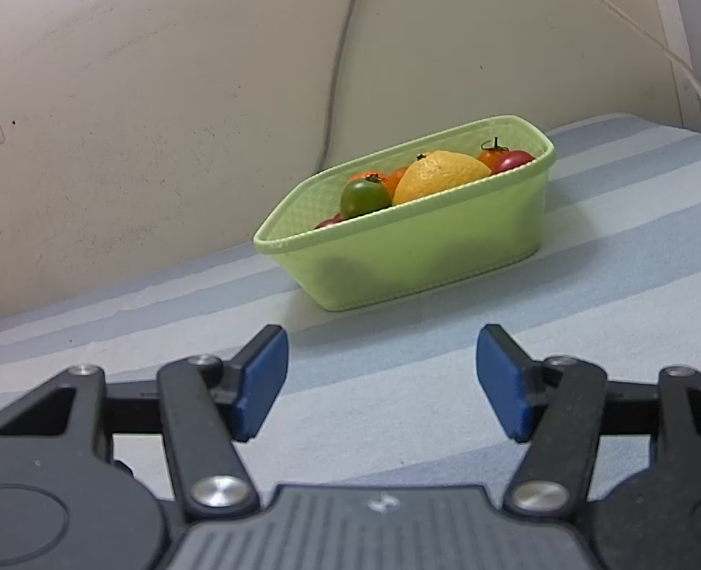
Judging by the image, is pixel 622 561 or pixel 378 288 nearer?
pixel 622 561

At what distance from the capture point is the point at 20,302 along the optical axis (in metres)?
0.64

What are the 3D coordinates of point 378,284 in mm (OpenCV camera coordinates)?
(15, 0, 297)

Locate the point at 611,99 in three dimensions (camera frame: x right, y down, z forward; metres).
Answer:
(0.276, -0.189, 0.499)

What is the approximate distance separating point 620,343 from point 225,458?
175 mm

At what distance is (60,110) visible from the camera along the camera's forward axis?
0.53 metres

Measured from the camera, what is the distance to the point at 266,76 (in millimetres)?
506

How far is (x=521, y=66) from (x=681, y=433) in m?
0.50

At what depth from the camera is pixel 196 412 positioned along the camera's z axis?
0.08 meters

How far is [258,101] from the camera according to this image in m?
0.52

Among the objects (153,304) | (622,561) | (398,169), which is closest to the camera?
(622,561)

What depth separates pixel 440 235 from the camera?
0.27m

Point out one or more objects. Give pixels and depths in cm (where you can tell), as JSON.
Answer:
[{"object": "cable", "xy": [335, 73]}, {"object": "yellow lemon", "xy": [440, 176], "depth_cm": 28.3}, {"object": "light green basket", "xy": [436, 258], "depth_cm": 28.4}, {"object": "green tomato", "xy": [365, 196], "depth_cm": 30.8}]

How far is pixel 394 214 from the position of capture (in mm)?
264

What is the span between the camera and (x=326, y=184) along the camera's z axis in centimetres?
43.0

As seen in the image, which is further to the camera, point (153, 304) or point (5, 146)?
point (5, 146)

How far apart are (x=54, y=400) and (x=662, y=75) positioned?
608mm

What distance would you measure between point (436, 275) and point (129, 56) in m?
0.42
